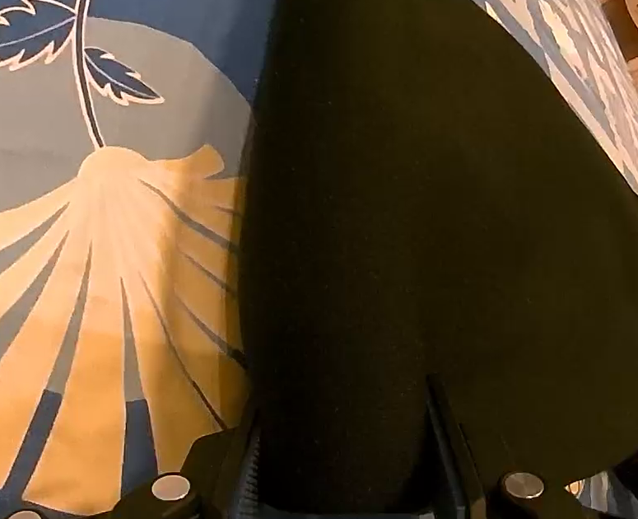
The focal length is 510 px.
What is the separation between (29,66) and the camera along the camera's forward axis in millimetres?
110

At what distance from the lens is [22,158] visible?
105mm

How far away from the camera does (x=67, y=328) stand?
10.2 centimetres

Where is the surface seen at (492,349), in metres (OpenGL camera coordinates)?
(0.057, -0.030, -0.158)

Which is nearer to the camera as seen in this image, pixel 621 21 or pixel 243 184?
pixel 243 184

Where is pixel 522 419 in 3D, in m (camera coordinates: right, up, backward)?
(0.069, -0.055, -0.157)

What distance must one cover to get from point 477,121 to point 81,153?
144mm

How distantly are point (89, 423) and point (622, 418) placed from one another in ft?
0.756

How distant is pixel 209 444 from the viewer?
9.3 centimetres

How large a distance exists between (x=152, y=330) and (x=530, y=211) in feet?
0.502

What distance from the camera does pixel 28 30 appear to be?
112 mm

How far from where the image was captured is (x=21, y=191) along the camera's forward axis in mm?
103

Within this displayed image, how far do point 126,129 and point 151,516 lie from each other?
0.098m

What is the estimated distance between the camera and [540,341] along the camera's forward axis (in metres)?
0.176

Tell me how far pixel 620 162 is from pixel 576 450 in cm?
55.1

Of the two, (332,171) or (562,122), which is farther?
(562,122)

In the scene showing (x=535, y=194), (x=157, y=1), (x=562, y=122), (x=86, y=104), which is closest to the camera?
(x=86, y=104)

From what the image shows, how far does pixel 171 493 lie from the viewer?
7.6cm

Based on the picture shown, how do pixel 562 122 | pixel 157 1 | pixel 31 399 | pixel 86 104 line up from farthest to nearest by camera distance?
pixel 562 122 → pixel 157 1 → pixel 86 104 → pixel 31 399

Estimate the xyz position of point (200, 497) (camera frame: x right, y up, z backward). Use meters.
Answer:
(-0.020, -0.040, -0.077)

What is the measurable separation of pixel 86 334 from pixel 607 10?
296.9cm

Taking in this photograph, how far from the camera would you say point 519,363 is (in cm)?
16.5

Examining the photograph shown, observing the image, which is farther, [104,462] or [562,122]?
[562,122]
